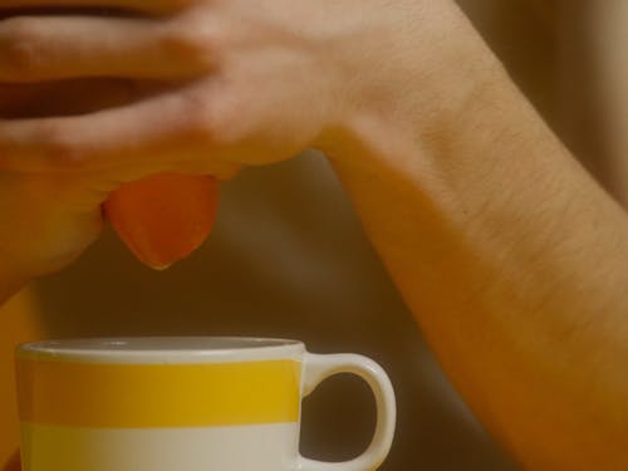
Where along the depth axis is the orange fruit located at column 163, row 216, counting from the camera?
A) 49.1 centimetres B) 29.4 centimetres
A
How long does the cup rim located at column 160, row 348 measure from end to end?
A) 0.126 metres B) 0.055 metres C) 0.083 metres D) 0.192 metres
C
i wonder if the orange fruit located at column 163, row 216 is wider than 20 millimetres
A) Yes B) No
A
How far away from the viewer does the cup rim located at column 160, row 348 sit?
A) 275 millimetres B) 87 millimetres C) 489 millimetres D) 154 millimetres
C
